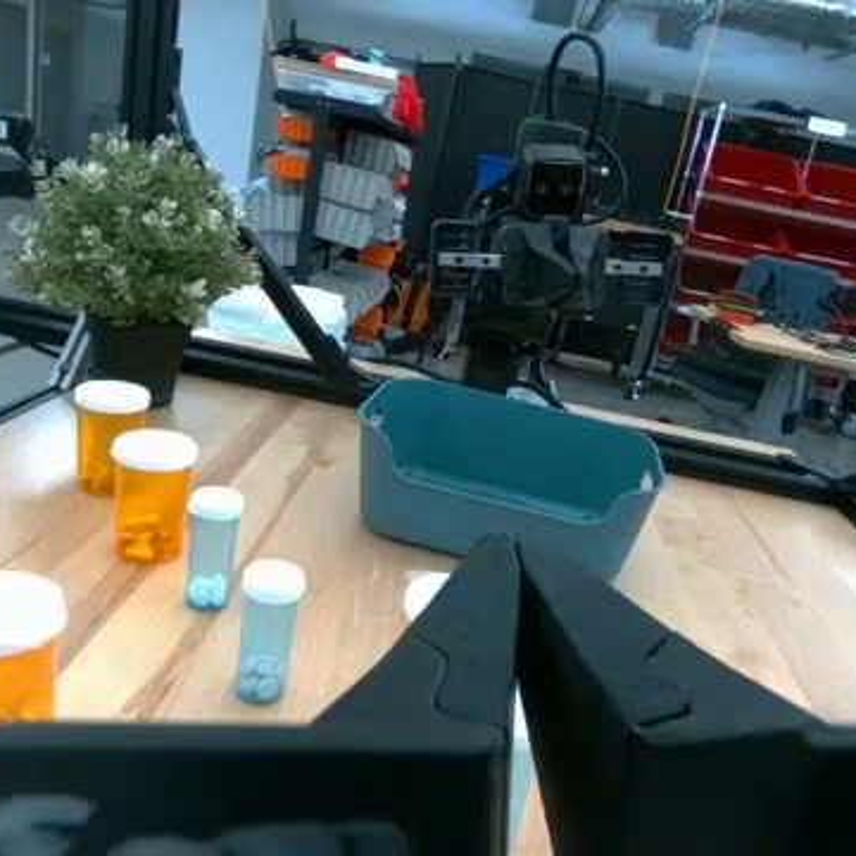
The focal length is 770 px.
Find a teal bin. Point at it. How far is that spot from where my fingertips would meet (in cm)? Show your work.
Where the fingertips would meet: at (508, 561), depth ≈ 10.9 cm
Teal bin: at (486, 464), depth ≈ 60.9 cm
Ahead = object depth − fingertip depth = 60.9 − 10.9 = 50.0 cm
Right of the fingertips ≈ 3.1 cm
Down from the fingertips ≈ 0.8 cm
Straight-line distance = √(ahead² + right² + down²) = √(50.0² + 3.1² + 0.8²) = 50.1 cm
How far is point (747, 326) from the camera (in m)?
2.60
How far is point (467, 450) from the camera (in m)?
0.61
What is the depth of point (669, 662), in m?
0.07
